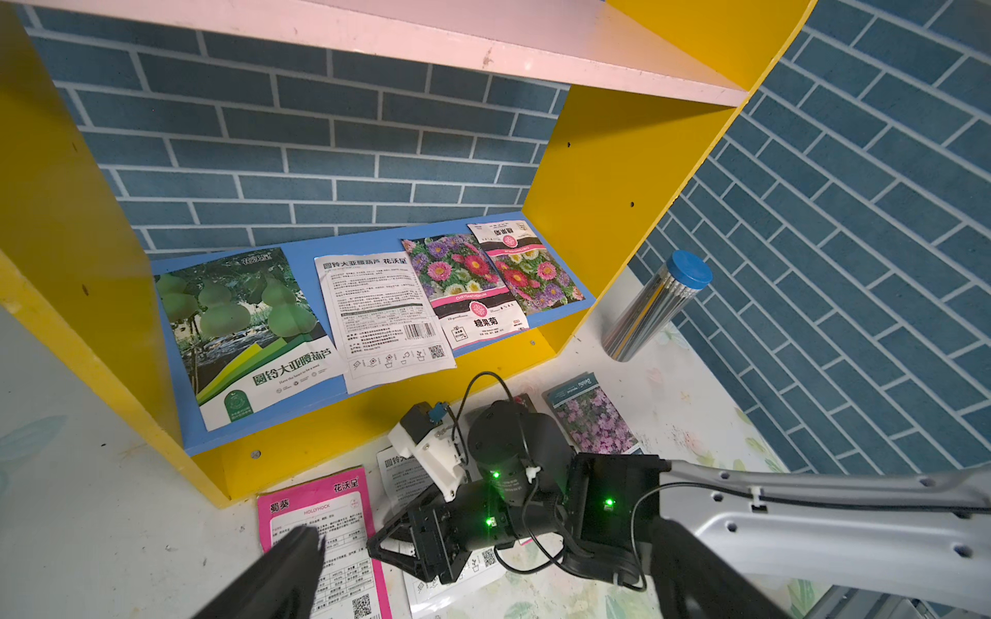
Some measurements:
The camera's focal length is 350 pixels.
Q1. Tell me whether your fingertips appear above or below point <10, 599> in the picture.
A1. In the picture, the fingertips are above point <10, 599>.

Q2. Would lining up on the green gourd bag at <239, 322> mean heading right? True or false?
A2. False.

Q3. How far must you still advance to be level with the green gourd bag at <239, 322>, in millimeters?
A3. Roughly 228 mm ahead of the tips.

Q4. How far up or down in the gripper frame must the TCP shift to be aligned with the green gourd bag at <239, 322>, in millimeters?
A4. The gripper should go 50 mm down.

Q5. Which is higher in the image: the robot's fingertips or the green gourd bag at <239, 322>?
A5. In the image, the green gourd bag at <239, 322> appears higher than the robot's fingertips.

